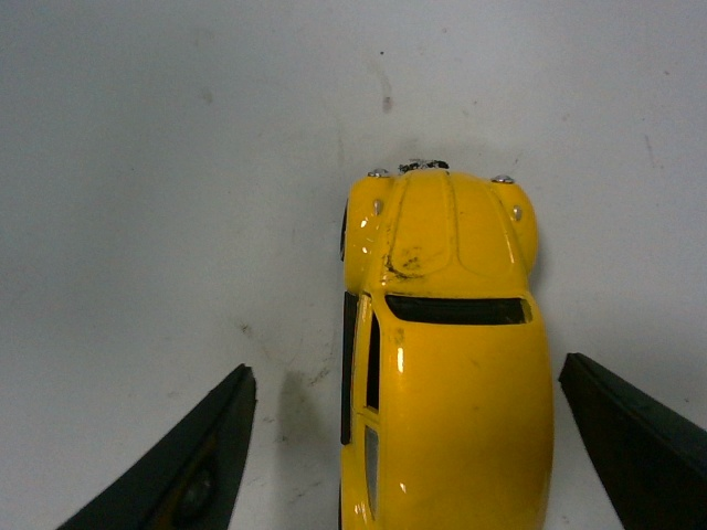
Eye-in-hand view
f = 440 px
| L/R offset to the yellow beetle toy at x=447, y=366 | right 1.1cm |
